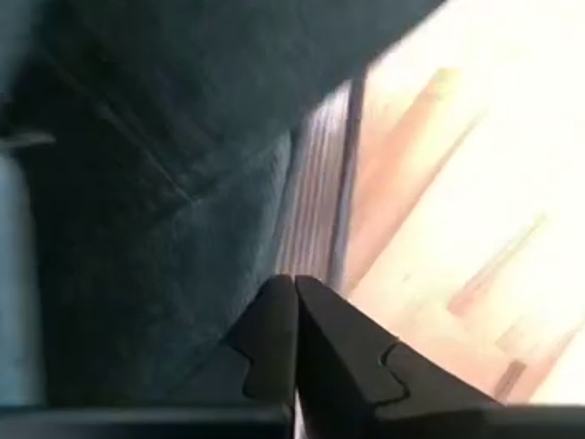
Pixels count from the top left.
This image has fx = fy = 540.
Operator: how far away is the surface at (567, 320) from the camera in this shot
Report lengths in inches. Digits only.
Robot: 8
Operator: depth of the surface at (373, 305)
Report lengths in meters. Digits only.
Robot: 0.21
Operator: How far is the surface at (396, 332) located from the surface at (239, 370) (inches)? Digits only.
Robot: 6
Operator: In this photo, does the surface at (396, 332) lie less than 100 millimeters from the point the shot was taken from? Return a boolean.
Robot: False
